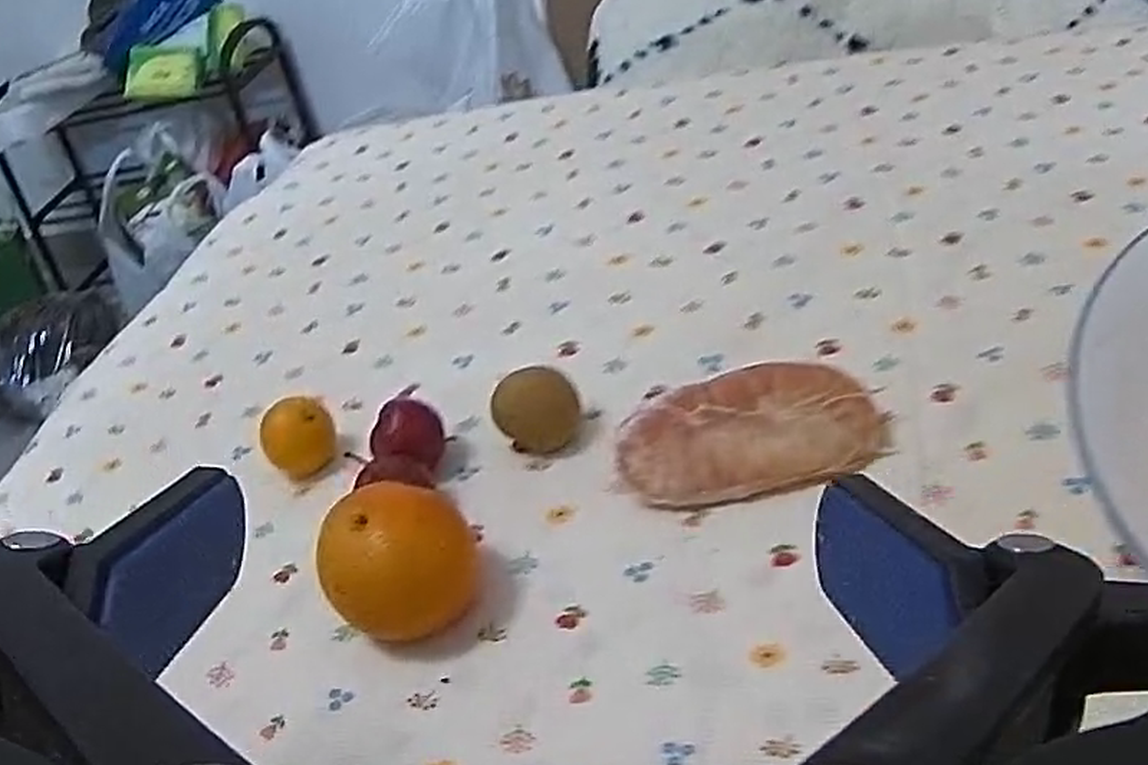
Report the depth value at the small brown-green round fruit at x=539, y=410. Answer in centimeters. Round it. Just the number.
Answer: 31
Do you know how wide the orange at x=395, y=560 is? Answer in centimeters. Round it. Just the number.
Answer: 4
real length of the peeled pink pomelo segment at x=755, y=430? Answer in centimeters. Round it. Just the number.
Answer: 7
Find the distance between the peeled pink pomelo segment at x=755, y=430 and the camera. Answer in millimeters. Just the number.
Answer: 283
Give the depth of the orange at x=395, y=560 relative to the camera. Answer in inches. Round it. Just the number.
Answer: 10
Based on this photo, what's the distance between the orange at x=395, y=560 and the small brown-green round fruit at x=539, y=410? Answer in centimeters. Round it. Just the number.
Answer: 8
